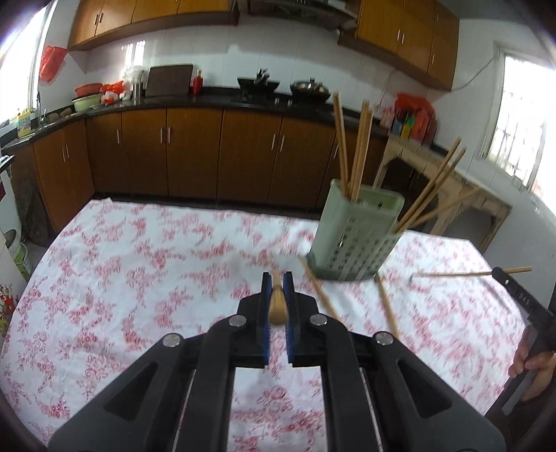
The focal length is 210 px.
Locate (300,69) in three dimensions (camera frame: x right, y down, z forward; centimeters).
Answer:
(19.0, -131.4, 141.7)

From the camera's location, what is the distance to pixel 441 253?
453mm

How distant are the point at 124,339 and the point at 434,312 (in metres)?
0.479

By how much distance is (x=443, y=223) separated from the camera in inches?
30.95

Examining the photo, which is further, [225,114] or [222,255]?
[225,114]

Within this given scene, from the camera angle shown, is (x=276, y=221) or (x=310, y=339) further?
(x=276, y=221)

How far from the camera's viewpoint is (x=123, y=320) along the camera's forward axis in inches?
7.63

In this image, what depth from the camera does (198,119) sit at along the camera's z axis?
44.52 inches

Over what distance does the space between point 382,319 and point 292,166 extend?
125.3cm

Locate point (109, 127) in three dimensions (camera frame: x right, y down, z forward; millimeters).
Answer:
(-1175, -695, 1022)

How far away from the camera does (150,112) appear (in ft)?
3.419

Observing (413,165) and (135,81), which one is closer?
(413,165)

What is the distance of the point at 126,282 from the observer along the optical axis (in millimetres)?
238

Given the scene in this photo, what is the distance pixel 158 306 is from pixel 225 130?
3.970ft

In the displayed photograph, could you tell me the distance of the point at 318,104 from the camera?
4.562ft

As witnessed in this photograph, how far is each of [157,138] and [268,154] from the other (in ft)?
2.500

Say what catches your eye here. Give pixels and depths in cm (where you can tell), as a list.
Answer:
- floral bench (139, 261): 27.3 cm
- chopstick (278, 306)
- green holder (354, 236): 26.9 cm

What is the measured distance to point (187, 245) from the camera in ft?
1.061
